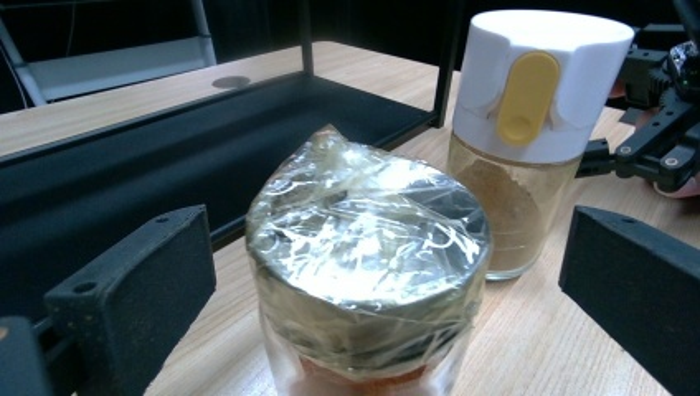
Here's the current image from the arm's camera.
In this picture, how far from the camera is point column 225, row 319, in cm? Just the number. 22.3
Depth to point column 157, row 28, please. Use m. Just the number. 1.425
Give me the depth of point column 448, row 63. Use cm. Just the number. 43.1
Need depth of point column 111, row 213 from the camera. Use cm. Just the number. 28.8
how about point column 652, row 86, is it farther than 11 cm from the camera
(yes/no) Yes
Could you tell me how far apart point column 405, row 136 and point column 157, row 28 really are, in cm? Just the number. 144.0
